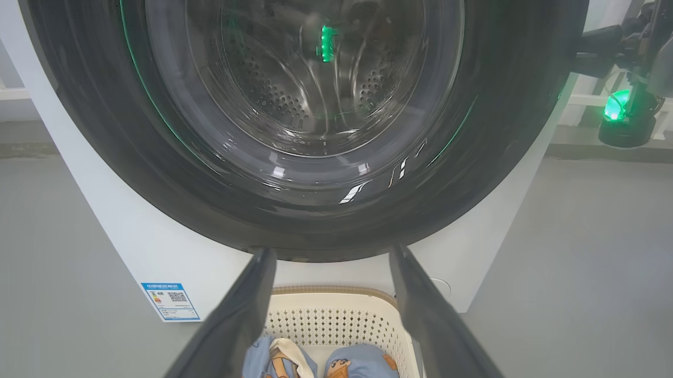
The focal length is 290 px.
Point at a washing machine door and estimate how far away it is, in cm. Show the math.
Pixel: (114, 146)
Endpoints: (81, 131), (539, 131)
Apparent size = 539 − 81 = 458 px
Physical size ≈ 45.8 cm
Depth = focal length × physical size ÷ apparent size = 290 × 45.8 ÷ 458 = 29.0 cm
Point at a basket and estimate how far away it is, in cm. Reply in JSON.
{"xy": [342, 314], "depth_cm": 47.5}
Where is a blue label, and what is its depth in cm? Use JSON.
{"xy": [170, 300], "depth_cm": 49.0}
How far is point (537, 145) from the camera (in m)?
0.342
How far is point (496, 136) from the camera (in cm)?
29.2
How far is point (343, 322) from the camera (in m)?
0.482
